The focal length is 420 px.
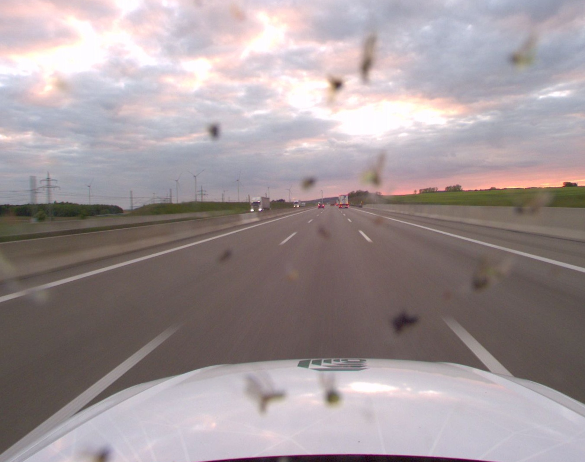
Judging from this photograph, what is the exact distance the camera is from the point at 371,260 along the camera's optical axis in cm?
1114

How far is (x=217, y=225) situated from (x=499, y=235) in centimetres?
1576

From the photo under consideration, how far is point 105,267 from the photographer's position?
1164 cm

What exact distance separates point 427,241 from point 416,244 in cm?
125

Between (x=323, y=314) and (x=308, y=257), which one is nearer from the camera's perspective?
(x=323, y=314)

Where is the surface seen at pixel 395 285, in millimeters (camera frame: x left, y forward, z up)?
(-1923, 7689, -976)

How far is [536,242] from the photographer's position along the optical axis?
1449cm

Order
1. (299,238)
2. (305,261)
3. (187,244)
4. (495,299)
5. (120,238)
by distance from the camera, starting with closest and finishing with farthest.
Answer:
(495,299) → (305,261) → (120,238) → (187,244) → (299,238)

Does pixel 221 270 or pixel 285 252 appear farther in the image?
pixel 285 252

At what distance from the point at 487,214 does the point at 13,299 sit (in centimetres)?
2266

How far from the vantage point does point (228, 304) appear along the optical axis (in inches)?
266

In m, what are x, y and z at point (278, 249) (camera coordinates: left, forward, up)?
(0.43, 14.62, -0.60)

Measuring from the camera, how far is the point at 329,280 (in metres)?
8.39

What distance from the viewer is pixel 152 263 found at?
39.3 ft

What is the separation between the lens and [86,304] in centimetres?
723

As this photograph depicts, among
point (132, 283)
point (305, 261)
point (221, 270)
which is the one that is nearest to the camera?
point (132, 283)

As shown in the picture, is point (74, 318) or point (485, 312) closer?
point (485, 312)

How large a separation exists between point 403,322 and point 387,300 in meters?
1.30

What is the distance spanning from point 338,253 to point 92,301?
7324 mm

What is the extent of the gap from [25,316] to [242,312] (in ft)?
10.7

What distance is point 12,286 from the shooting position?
30.1 feet

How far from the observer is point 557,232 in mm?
15823

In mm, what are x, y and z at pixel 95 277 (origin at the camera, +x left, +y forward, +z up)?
(4364, 9960, -1003)
